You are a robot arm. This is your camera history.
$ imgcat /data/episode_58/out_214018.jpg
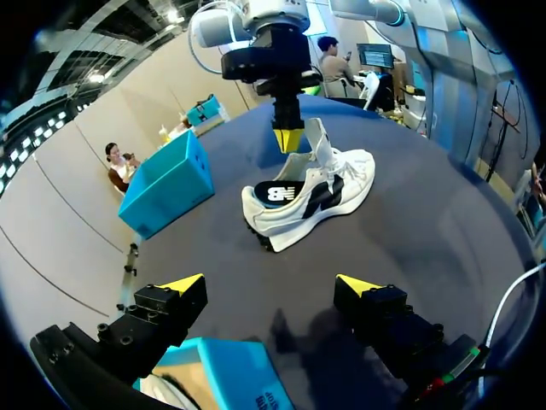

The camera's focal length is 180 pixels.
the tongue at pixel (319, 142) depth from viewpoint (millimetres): 242
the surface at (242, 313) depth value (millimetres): 266
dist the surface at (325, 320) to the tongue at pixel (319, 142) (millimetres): 260
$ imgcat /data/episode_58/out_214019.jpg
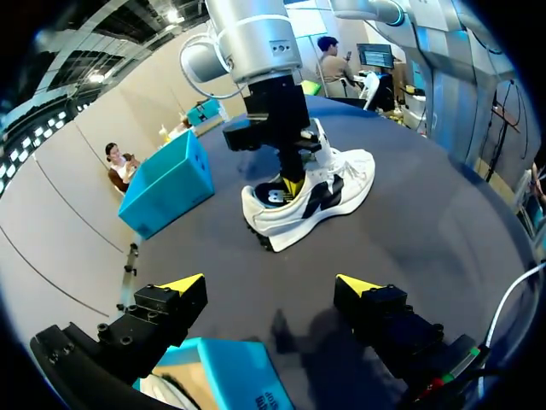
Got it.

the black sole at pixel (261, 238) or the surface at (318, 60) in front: black sole at pixel (261, 238)
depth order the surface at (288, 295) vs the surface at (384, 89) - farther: surface at (384, 89)
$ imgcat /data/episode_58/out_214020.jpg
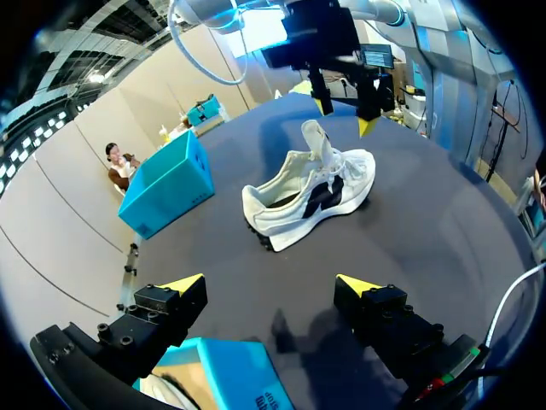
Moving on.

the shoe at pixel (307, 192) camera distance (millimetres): 276
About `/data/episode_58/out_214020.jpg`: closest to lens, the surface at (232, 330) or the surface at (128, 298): surface at (232, 330)
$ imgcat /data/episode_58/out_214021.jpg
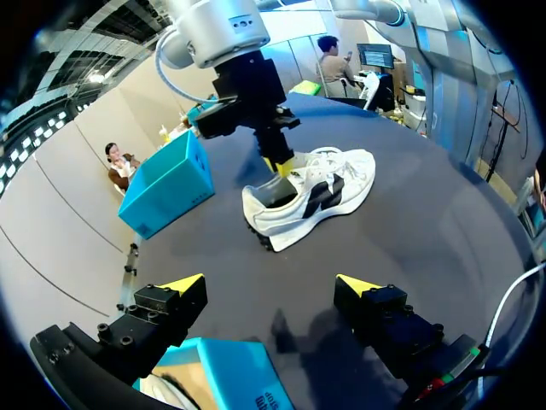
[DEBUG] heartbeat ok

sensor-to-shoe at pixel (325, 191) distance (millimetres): 289
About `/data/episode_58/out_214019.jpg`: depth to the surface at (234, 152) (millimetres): 651
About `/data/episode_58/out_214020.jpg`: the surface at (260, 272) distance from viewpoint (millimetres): 307
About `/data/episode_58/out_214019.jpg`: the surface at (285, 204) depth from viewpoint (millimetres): 285
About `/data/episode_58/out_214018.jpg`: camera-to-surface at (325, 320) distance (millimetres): 219
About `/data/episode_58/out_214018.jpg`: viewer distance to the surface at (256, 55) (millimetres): 148
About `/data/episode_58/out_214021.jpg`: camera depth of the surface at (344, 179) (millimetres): 298
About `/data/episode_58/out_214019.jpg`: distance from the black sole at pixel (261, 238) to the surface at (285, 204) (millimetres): 85
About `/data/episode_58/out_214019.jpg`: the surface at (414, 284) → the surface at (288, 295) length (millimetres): 205
